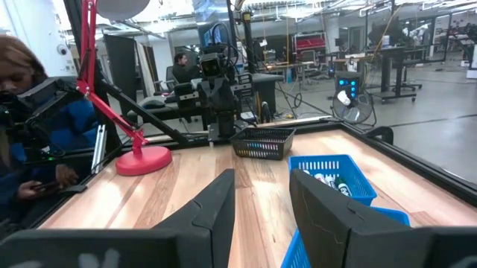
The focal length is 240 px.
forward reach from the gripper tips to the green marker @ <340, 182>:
0.285 m.
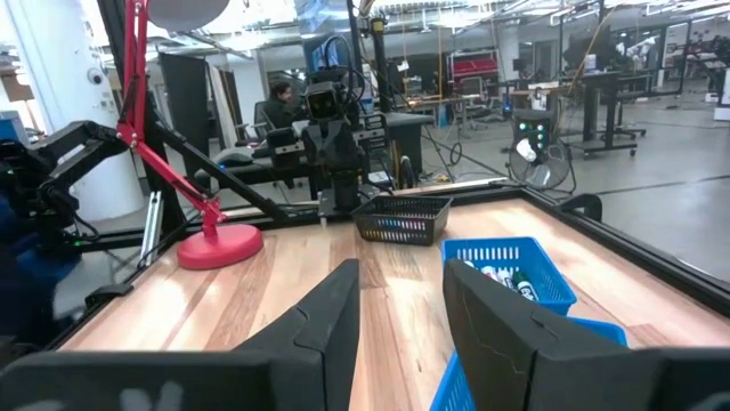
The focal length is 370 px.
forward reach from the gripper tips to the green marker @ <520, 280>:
0.285 m.
